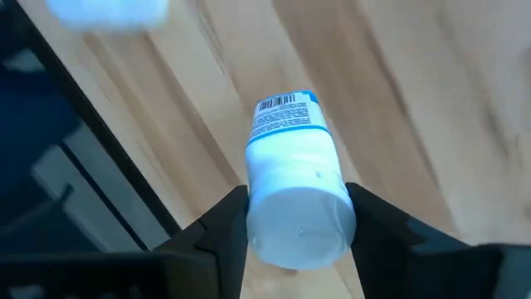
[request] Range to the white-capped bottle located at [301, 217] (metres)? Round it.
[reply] I'd estimate 0.08 metres.
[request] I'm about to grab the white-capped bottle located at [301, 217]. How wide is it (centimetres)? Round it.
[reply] Approximately 3 centimetres.
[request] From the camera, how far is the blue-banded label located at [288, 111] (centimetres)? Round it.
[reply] Somewhere near 11 centimetres.
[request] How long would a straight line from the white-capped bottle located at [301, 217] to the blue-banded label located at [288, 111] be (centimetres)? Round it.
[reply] Looks like 5 centimetres.
